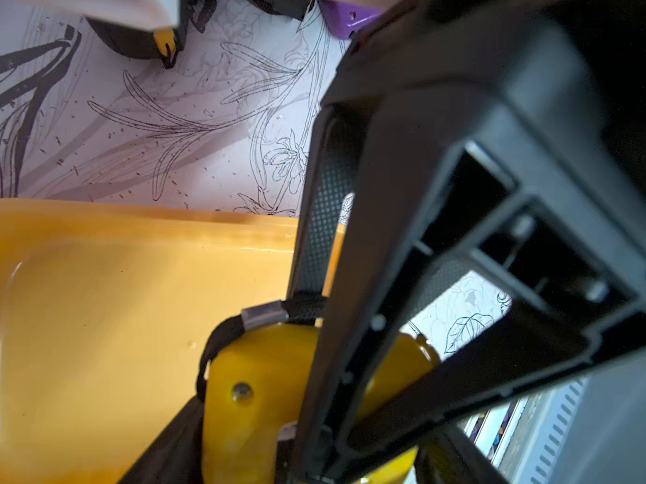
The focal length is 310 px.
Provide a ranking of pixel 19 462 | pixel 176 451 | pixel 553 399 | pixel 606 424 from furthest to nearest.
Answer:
pixel 606 424
pixel 553 399
pixel 19 462
pixel 176 451

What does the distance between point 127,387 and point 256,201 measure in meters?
0.145

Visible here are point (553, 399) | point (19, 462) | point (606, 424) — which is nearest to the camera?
point (19, 462)

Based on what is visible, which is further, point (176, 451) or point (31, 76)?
point (31, 76)

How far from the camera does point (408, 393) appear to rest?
0.238 feet

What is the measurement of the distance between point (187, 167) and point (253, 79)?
0.082 meters

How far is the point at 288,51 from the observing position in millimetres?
249

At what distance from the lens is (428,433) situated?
69mm

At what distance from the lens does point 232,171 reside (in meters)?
0.233

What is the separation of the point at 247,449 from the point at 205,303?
0.521 feet

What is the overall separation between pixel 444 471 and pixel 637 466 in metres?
0.489

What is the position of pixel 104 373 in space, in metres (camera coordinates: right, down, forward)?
(-0.140, 0.079, 0.200)

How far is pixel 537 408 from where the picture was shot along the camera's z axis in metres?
0.332

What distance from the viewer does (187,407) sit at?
86mm

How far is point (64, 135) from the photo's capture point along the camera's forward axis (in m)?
0.197

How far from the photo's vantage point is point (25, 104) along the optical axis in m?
0.191

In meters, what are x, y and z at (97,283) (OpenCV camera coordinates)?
(-0.145, 0.025, 0.200)

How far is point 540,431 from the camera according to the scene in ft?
1.089

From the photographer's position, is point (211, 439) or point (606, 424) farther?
point (606, 424)

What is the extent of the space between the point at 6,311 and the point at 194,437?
18.8 centimetres

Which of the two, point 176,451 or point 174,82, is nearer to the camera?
point 176,451

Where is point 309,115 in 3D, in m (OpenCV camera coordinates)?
(-0.011, -0.097, 0.255)
